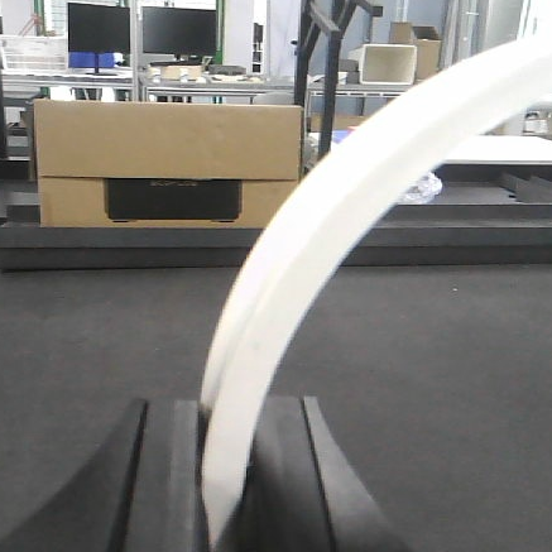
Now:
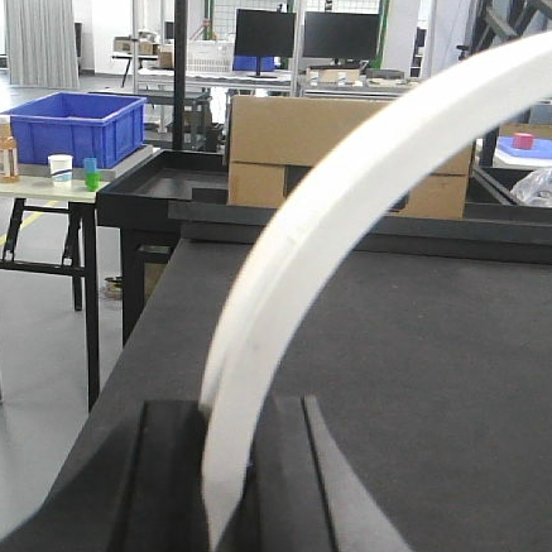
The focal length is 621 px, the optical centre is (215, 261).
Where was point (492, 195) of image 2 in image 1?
hidden
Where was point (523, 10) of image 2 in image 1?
[345, 6]
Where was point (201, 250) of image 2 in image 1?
[13, 282]
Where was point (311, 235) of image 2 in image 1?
moved
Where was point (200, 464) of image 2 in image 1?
moved
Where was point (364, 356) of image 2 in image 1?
hidden
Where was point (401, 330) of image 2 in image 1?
hidden
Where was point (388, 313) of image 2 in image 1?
hidden
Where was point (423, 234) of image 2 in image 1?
hidden
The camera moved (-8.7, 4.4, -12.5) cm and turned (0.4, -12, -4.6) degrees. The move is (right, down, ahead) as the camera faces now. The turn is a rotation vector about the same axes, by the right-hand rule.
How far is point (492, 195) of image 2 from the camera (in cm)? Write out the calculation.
Same point in image 1: hidden, so can't triangulate
Estimated depth ≈ 174.7 cm
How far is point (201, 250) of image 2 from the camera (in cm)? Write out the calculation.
Same point in image 1: (13, 282)
Lens distortion: small
With the camera's turn undone = (13, 282) rotated by (-0.4, 12, 4.6) degrees = (148, 275)
Parallax in x = 148 - 201 = -53 px
Pixels from centre = 148 - 215 = -67 px
Depth = (focal length * move right - pixels from centre * move ahead) / parallax = (621 * (-8.7) - (-67) * (-12.5)) / (-53) = (-5402.7 - 837.5) / (-53) = -6240.2 / (-53) = 117.7 cm
